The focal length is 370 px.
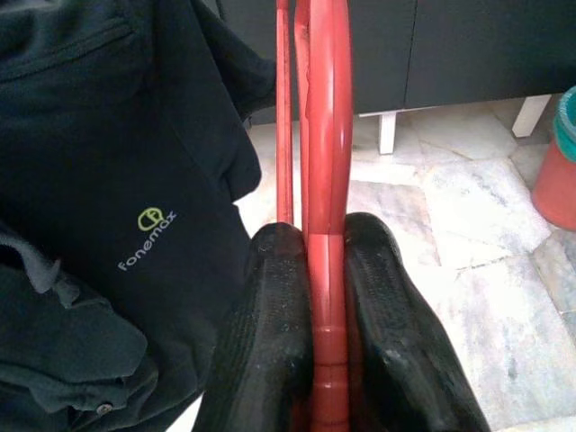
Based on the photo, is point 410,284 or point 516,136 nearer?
point 410,284

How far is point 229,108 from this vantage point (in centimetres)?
31.6

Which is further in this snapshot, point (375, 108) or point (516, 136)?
point (516, 136)

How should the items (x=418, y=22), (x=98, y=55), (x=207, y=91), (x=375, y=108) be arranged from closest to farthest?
(x=98, y=55) < (x=207, y=91) < (x=418, y=22) < (x=375, y=108)

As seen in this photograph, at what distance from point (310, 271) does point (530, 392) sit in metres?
0.817

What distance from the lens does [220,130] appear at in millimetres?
325

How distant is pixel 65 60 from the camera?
186 mm

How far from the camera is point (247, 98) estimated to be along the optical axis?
0.345 m

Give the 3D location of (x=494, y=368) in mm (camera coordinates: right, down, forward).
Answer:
(399, 301, 712)

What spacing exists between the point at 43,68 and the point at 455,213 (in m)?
0.935

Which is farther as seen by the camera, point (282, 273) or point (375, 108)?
point (375, 108)

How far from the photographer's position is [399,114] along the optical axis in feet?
3.888

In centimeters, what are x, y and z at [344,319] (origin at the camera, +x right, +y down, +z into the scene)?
(1.0, 2.0, 7.1)

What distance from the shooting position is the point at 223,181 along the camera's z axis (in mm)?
370

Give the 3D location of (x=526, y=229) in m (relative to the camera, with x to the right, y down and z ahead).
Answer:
(0.573, 0.034, 0.883)

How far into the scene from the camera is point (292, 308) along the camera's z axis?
6.2cm

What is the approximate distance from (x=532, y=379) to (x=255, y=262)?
0.834 meters

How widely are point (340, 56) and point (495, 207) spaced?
100.0cm

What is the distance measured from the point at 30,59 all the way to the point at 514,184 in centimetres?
106.7

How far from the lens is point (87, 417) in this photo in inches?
10.61

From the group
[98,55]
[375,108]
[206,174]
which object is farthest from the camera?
[375,108]

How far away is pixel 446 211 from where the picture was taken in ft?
3.098
